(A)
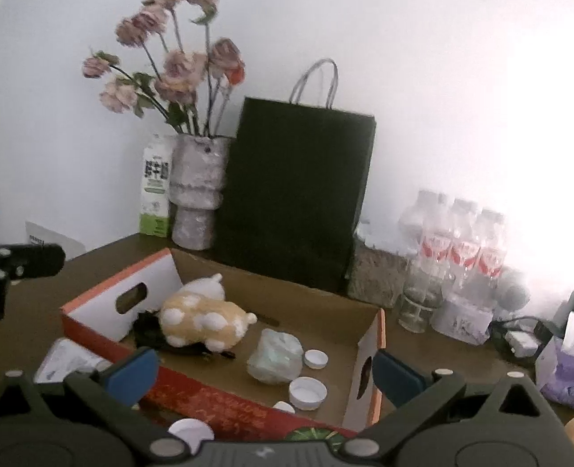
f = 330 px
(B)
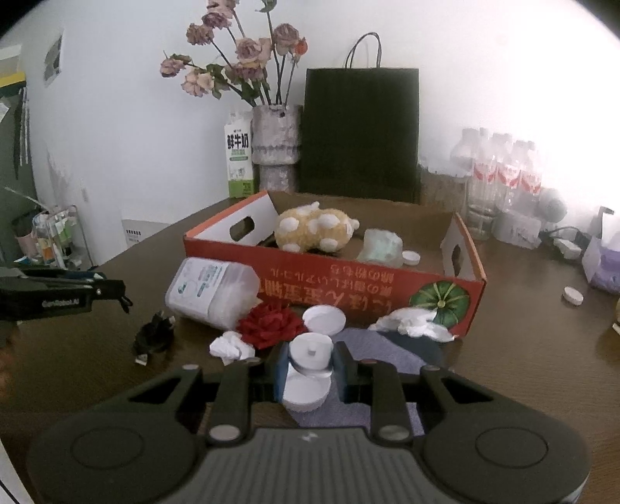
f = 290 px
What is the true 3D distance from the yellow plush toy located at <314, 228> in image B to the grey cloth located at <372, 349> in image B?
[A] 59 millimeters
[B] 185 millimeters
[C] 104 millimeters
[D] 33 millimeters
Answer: [B] 185 millimeters
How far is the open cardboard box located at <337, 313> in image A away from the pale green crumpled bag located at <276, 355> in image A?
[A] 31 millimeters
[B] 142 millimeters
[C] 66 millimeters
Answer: [B] 142 millimeters
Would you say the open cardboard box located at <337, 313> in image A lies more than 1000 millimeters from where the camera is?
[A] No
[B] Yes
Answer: [A] No
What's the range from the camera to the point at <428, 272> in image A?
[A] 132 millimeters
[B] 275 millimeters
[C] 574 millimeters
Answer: [C] 574 millimeters
